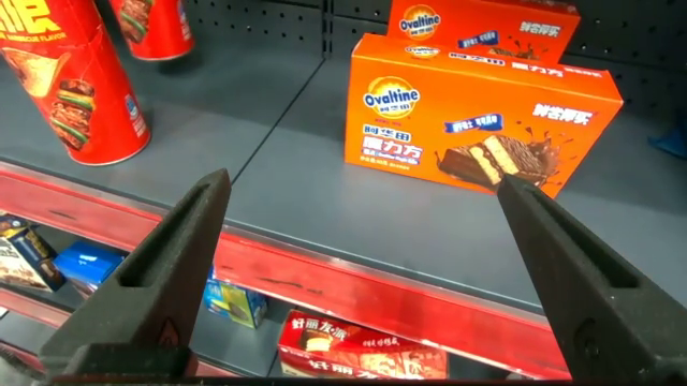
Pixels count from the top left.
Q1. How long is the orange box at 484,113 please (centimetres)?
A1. 17

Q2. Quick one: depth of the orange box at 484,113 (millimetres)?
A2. 244

